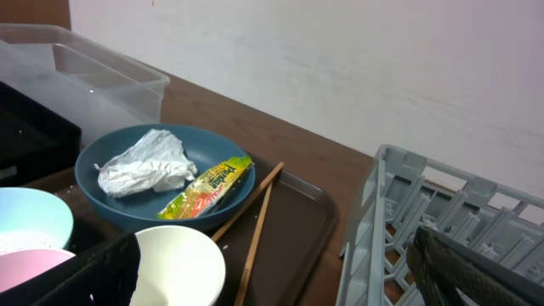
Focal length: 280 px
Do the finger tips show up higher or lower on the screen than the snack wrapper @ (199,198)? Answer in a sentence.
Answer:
In the picture, the finger tips appear lower than the snack wrapper @ (199,198).
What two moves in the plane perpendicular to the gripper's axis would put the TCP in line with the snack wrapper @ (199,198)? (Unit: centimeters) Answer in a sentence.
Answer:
To line the gripper up with the snack wrapper @ (199,198) in its own frame, it should move 8.4 cm left and 11.4 cm down.
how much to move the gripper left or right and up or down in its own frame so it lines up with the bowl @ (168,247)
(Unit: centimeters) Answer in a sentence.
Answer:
In the gripper's frame, pointing the fingers straight at the bowl @ (168,247) calls for a shift of 7.3 cm left and 7.5 cm down.
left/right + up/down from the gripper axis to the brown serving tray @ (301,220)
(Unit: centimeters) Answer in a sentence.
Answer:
The in-plane displacement from the gripper axis to the brown serving tray @ (301,220) amounts to 4.1 cm right and 16.4 cm down.
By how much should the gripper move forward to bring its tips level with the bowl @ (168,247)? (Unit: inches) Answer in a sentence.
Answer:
For the fingertips to be even with the bowl @ (168,247), the arm must advance 3.1 in.
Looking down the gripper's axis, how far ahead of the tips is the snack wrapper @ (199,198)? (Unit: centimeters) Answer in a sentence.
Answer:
Only counting the approach direction, the snack wrapper @ (199,198) is forward of the fingertip plane by 20.0 cm.
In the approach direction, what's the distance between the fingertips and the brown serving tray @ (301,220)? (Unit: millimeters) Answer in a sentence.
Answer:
To be level with the brown serving tray @ (301,220), the gripper must still advance 224 mm.
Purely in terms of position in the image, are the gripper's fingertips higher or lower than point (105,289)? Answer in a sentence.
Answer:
The gripper's fingertips are higher in the image.
